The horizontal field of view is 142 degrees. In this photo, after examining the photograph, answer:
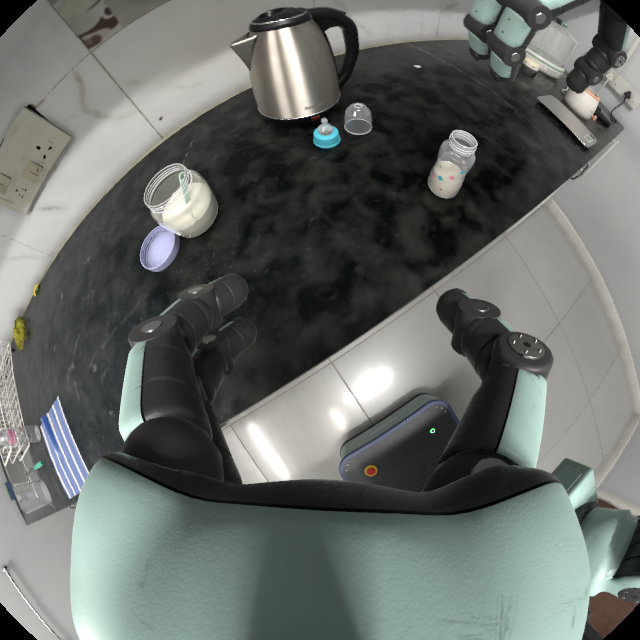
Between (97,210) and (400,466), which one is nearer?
(97,210)

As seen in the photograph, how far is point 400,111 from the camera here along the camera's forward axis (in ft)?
1.182

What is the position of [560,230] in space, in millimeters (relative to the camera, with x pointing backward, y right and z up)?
(-1102, 1598, 595)

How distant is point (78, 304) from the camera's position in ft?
1.255

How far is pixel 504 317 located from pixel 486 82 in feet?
3.533

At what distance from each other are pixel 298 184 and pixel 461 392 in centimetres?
114.5

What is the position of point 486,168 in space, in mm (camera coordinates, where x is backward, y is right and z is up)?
(-325, 287, 261)

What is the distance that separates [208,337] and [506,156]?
0.555 m

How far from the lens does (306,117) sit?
1.144 feet

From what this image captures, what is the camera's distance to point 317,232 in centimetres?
33.6

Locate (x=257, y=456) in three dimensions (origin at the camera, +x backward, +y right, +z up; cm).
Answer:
(-112.7, -31.0, -67.6)

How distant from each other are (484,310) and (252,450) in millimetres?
1283

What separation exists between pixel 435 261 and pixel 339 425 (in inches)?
38.50

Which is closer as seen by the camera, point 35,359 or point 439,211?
point 439,211

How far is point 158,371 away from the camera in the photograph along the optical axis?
2.42 inches

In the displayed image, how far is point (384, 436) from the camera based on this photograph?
0.840 m

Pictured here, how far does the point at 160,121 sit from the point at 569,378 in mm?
2072

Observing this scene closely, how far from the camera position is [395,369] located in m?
1.121

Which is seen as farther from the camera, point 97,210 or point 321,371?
point 321,371

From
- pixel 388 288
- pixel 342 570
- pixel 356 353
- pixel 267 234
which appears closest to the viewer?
pixel 342 570

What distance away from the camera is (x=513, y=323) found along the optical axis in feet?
3.531

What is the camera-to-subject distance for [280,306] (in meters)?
0.326

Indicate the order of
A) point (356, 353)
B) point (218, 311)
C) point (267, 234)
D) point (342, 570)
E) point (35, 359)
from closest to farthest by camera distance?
point (342, 570)
point (218, 311)
point (267, 234)
point (35, 359)
point (356, 353)
